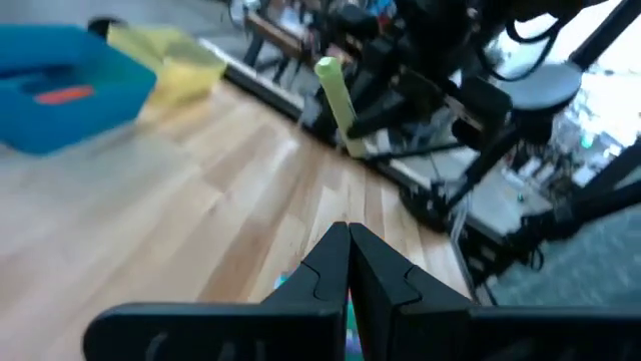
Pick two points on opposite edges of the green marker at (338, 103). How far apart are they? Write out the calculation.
True span ≈ 9.4 cm
Edge pixels: (324, 57), (354, 157)
Span in pixels = √((354 − 324)² + (157 − 57)²) = 104 px
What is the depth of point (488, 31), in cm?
28.5
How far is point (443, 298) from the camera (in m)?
0.060
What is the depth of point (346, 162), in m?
0.754
